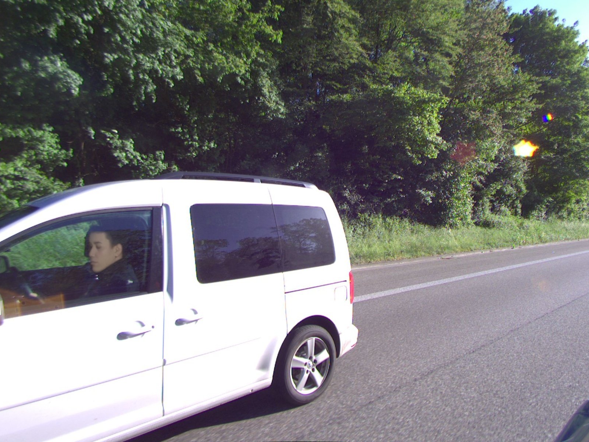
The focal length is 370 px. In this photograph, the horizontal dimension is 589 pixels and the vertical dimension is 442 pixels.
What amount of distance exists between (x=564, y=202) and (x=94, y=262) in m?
44.9

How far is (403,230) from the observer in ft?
58.9

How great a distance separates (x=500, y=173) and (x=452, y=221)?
863cm

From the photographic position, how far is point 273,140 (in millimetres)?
13684

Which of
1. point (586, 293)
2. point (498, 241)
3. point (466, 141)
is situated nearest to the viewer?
point (586, 293)

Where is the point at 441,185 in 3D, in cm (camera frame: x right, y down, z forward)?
(828, -195, 2029)

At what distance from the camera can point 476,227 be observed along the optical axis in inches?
836

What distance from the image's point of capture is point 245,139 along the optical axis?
1448 cm

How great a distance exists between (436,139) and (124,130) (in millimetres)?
12093

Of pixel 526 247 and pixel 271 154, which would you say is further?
pixel 526 247

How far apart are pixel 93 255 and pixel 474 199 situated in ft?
91.6

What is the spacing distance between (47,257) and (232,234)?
5.64ft

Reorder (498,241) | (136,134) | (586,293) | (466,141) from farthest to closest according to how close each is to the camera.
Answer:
(466,141) > (498,241) > (136,134) > (586,293)

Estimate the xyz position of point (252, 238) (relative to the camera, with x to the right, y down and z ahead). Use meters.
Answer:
(-0.32, 0.12, 2.77)

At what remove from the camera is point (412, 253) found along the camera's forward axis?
45.0 feet

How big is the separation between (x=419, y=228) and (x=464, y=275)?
8.99 m

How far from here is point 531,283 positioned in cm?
837

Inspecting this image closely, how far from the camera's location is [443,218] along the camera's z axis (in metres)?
20.4

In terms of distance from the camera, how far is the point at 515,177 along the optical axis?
29.8 metres

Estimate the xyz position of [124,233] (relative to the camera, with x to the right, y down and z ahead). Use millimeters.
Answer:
(-1033, 70, 2250)

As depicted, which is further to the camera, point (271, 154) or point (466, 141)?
point (466, 141)

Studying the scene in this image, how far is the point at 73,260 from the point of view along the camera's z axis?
348 centimetres

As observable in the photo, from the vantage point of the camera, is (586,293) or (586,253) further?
(586,253)
